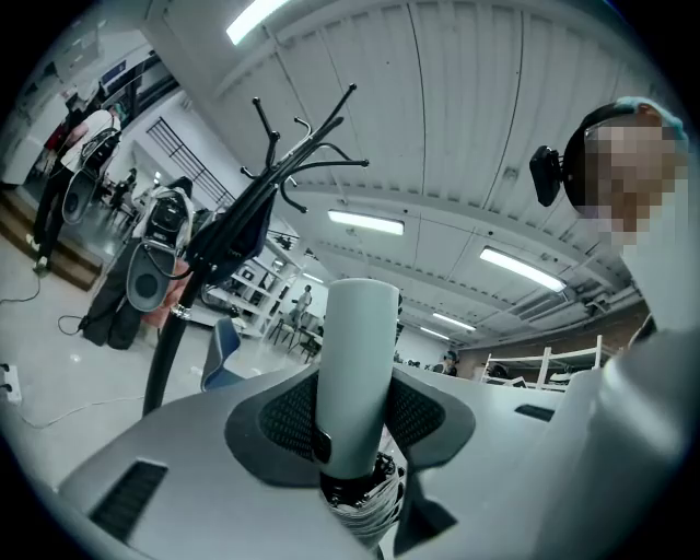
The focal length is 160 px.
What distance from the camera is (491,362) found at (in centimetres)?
305.9

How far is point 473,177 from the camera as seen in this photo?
4.068ft

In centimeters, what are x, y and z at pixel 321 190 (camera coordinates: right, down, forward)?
(-41.9, -137.0, 229.1)

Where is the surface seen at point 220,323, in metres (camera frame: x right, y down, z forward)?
(-0.734, 0.239, 0.792)

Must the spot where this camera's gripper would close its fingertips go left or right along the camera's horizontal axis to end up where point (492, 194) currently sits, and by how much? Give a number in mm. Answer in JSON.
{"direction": "right", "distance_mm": 1457}

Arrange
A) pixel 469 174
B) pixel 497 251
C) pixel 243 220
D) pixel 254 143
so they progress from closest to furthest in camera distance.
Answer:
pixel 243 220 → pixel 469 174 → pixel 497 251 → pixel 254 143

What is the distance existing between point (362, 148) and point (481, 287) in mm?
3085

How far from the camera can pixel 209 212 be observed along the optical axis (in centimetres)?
205.8

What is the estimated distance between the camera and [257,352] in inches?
104.00

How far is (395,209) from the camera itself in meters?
2.174

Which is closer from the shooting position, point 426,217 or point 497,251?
point 497,251

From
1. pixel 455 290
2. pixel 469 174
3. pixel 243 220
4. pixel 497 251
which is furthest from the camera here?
pixel 455 290

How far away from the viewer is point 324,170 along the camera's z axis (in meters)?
2.061

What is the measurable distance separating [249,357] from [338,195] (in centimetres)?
286.1

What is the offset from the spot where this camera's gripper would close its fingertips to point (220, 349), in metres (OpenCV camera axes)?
(-0.663, 0.294, 0.574)

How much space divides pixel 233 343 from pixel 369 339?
127.7 centimetres

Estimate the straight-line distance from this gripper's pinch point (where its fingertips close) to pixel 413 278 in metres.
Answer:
3.538

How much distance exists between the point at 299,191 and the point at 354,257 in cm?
194.8

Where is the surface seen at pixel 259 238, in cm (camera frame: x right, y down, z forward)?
(-21.8, -10.4, 37.0)

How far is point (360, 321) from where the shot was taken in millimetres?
76

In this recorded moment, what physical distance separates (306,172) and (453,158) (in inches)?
78.39

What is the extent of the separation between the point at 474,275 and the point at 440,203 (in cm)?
165.9

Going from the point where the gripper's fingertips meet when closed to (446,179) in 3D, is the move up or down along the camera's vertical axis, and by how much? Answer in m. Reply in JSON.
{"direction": "up", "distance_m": 1.116}

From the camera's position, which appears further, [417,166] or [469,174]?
[417,166]

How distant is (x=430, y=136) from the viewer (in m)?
1.110

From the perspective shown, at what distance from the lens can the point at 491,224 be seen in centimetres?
138.3
